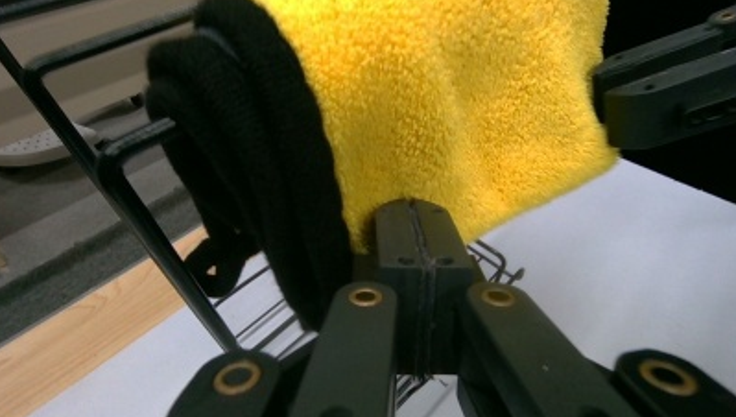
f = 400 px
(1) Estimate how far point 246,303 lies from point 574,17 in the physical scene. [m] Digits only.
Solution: 0.314
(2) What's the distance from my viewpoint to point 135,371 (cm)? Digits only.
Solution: 30.7
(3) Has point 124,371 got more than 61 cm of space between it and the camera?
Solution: no
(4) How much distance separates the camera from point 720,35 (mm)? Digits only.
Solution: 134
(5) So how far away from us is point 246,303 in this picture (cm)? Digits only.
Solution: 34.8
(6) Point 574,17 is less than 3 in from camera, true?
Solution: no
